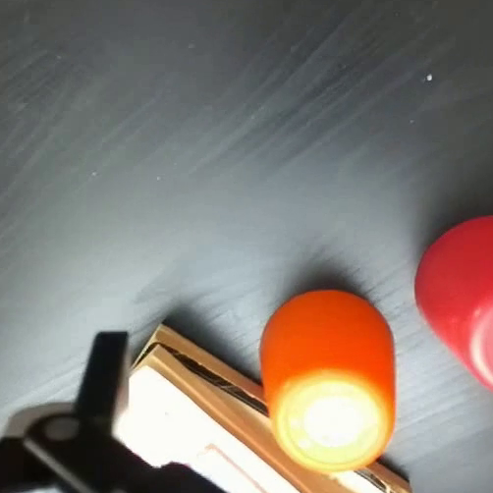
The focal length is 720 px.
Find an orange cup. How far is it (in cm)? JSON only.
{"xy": [326, 349], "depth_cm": 34.4}
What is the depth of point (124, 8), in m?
0.37
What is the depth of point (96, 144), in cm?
39.5
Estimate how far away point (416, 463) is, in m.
0.43
